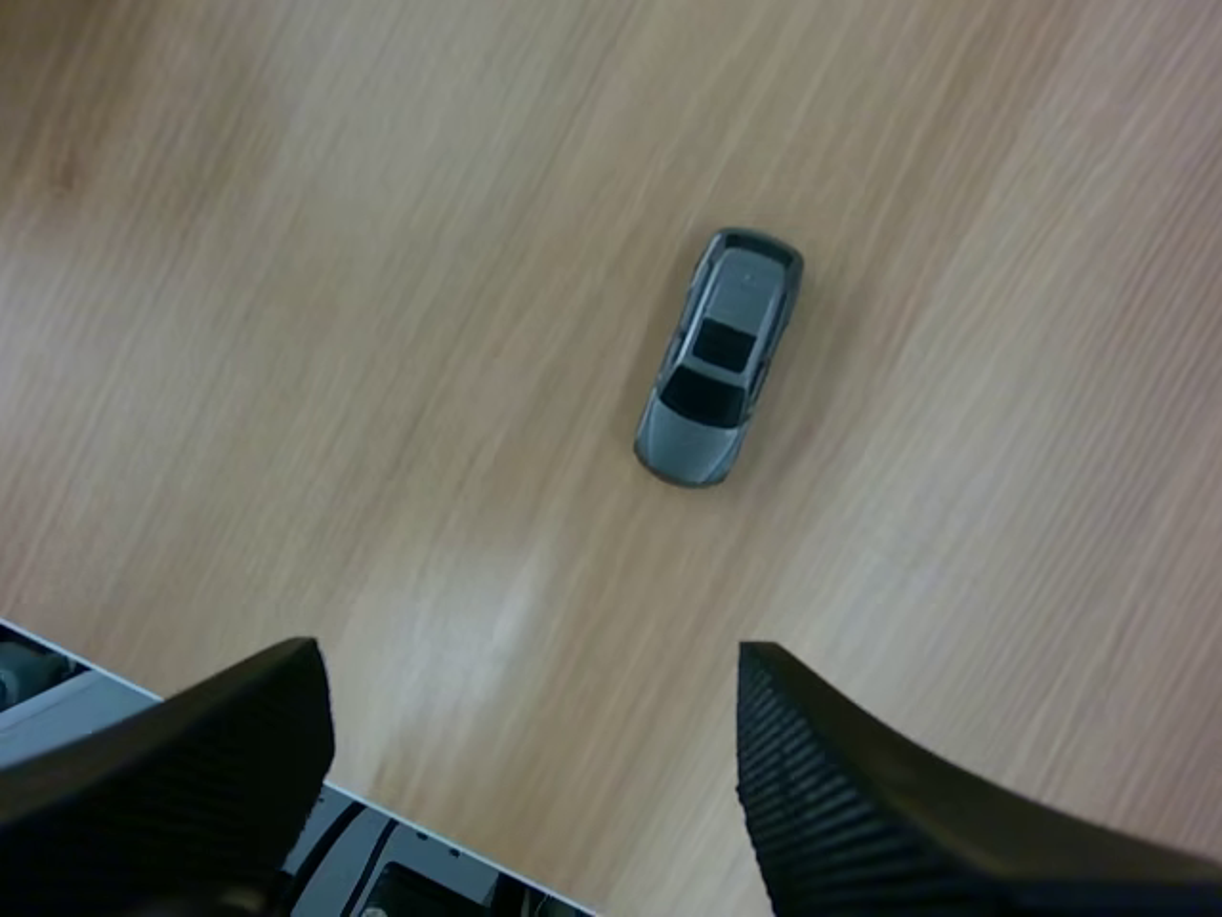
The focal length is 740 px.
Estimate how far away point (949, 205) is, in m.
0.199
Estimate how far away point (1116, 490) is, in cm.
20.6
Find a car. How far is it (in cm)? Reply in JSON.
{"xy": [694, 425], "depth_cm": 18.9}
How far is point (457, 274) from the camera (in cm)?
20.2
